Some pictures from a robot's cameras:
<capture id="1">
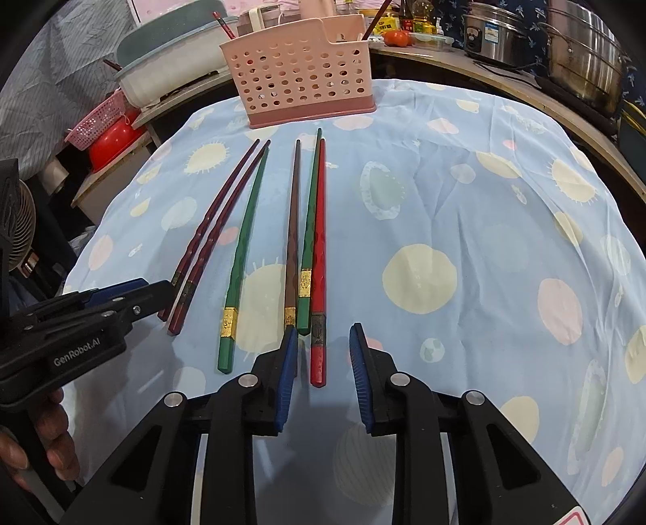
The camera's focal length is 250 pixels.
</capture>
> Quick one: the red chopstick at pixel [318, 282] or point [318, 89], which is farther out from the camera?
point [318, 89]
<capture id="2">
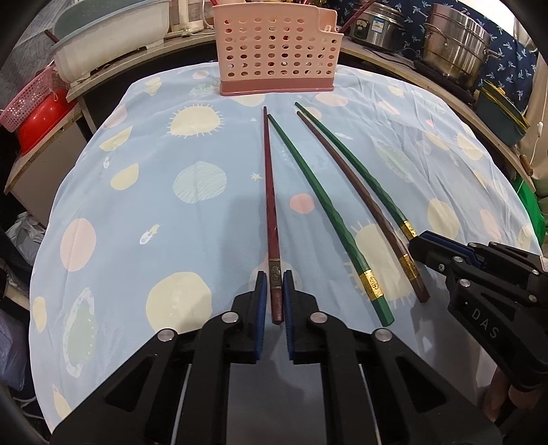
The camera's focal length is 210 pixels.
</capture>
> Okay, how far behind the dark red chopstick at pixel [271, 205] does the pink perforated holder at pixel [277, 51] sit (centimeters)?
6.2
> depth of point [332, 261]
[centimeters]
13.7
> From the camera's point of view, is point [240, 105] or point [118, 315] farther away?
point [240, 105]
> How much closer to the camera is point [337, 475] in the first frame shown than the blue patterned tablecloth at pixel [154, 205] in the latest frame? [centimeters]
6.2
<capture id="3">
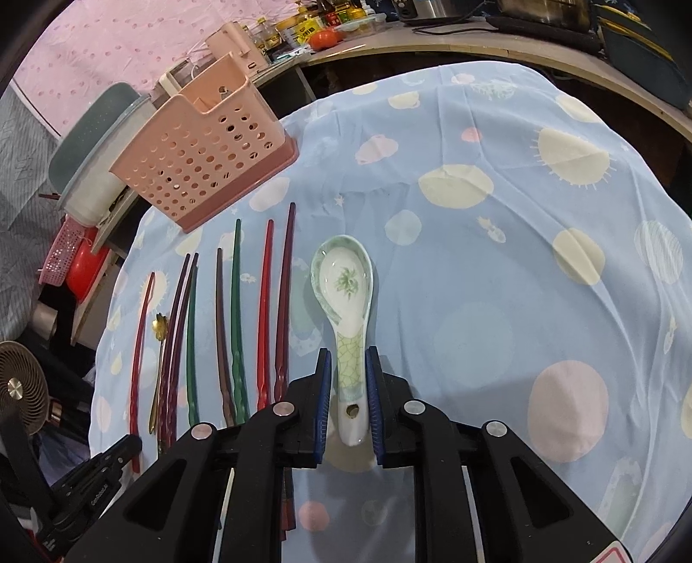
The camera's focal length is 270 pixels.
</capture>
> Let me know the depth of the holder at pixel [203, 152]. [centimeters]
22.5
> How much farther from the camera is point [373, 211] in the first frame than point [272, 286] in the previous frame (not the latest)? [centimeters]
5.6
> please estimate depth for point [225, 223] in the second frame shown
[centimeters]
14.9
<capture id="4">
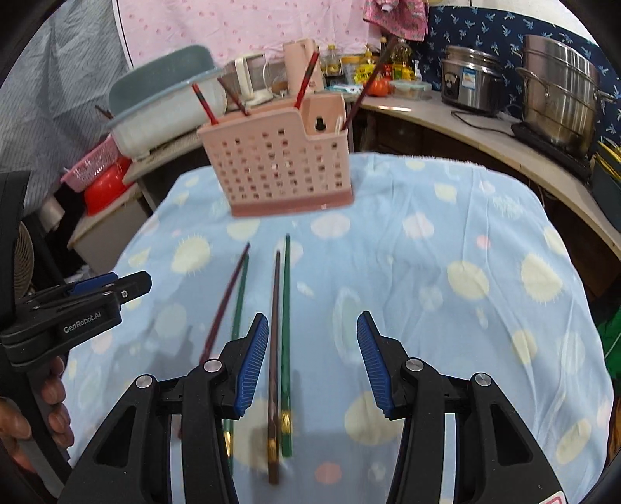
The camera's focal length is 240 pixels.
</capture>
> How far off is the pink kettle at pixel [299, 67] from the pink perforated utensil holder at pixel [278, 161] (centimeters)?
76.7
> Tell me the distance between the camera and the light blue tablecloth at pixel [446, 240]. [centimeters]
25.6
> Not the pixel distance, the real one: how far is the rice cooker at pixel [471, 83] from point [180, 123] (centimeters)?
97.4
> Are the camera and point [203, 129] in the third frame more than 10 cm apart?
Yes
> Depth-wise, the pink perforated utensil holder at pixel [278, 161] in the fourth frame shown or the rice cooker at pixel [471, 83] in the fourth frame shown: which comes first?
pink perforated utensil holder
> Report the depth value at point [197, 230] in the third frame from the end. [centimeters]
14.5
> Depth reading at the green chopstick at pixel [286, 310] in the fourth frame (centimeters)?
22.9
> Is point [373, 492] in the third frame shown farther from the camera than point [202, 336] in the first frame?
No
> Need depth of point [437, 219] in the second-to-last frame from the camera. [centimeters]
15.5
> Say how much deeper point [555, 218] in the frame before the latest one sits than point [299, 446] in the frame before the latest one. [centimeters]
5.7
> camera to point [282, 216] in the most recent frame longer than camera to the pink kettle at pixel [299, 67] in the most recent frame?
No
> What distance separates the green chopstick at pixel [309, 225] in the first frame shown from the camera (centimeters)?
17.8
